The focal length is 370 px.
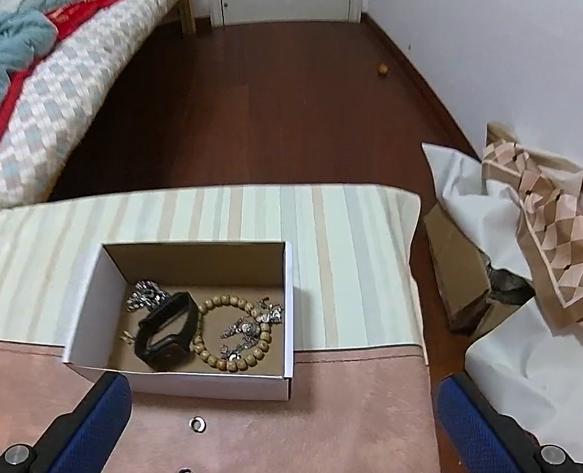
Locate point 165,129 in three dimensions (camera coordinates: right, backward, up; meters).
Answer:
(-0.470, -1.299, 0.411)

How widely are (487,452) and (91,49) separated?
105.3 cm

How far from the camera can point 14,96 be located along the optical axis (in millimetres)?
583

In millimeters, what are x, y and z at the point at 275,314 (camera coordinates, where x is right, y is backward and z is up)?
(-15, -339, -72)

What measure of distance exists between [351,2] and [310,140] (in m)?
1.426

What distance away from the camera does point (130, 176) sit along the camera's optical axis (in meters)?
1.131

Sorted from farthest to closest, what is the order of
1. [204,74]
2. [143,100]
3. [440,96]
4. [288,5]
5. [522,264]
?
[288,5], [204,74], [143,100], [440,96], [522,264]

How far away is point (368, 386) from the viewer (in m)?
0.303

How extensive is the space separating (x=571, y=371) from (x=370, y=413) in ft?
1.782

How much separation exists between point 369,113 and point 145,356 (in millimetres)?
1296

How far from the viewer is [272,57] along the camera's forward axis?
66.45 inches

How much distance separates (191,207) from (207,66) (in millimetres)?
1480

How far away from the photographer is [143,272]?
1.133 feet

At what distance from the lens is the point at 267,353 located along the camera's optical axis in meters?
0.322

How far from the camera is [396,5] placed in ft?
5.117

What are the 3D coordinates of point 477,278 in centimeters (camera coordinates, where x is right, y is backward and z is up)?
(37.7, -67.9, -7.8)

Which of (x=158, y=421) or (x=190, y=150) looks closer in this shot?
(x=158, y=421)

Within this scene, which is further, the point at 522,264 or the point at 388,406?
the point at 522,264

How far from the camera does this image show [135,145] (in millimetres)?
1239

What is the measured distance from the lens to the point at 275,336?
1.089 ft

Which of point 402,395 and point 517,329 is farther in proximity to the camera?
point 517,329

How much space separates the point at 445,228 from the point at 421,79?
0.952 meters

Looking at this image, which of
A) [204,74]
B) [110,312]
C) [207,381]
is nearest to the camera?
[207,381]
